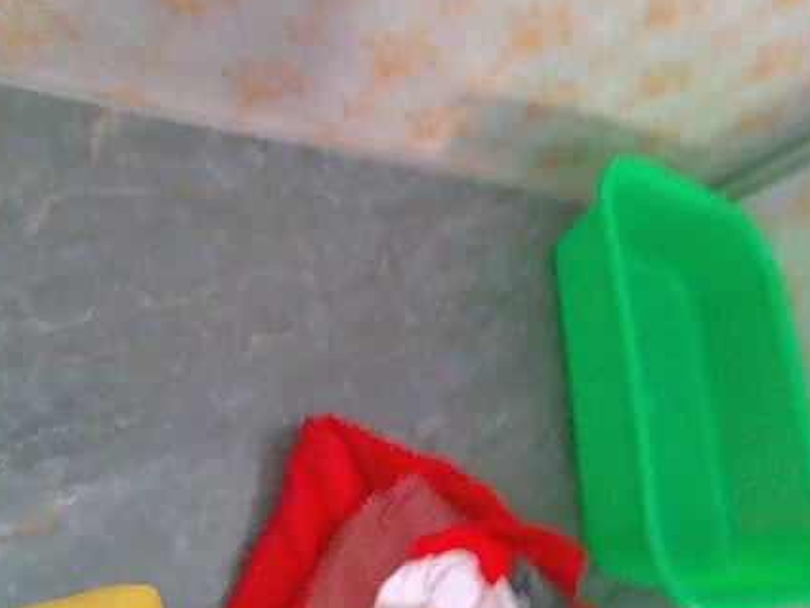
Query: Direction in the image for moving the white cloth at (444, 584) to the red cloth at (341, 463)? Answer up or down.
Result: Up.
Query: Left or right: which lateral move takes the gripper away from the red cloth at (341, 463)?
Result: Right.
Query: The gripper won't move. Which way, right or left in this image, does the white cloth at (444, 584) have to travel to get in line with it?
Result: Right.
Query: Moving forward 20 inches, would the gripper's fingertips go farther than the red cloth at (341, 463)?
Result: Yep.
